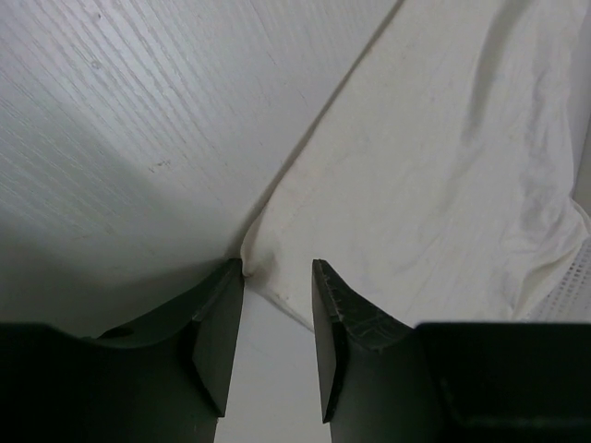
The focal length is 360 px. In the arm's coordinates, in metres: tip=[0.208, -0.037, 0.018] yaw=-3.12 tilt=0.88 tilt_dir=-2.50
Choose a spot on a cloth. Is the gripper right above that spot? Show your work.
Cloth: at (429, 184)
Spot straight below the gripper: (261, 258)
Gap right in the image ≈ 0.145 m
Gap up in the image ≈ 0.002 m
Image right, in the arm's axes = (cos(yaw), sin(yaw)) = (cos(-3.12), sin(-3.12)) = (-1.000, -0.022)
Image up, in the arm's axes = (-sin(yaw), cos(yaw)) = (0.022, -1.000)
Move = gap right × image right + gap up × image up = 0.145 × (-1.000, -0.022) + 0.002 × (0.022, -1.000) = (-0.145, -0.005) m
Goal = tip + move = (0.208, -0.037) + (-0.145, -0.005) = (0.063, -0.042) m
Length of the move = √((-0.145)² + (-0.005)²) = 0.145 m
Lined up (within 0.02 m)? 0.145 ≥ 0.02, so no
